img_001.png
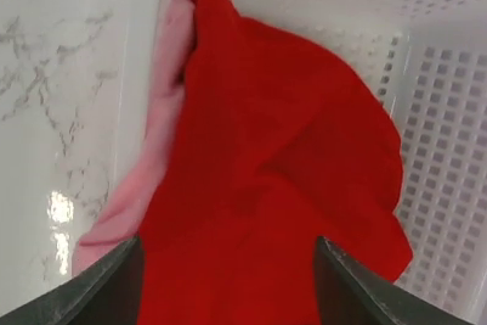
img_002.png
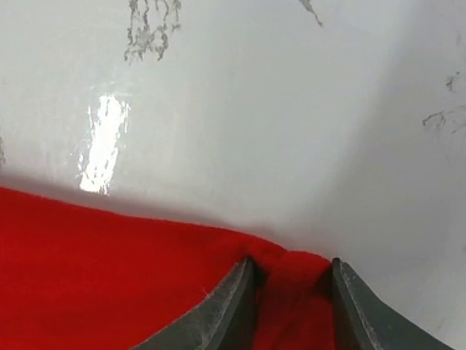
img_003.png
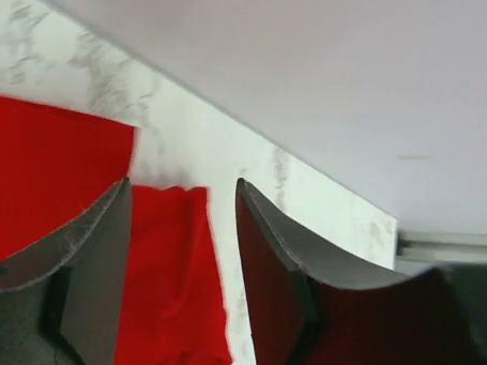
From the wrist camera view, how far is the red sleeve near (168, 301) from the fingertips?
Approx. 10.9 centimeters
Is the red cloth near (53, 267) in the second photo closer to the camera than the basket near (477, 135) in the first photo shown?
Yes
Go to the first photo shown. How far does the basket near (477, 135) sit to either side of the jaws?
Right 17.3 centimeters
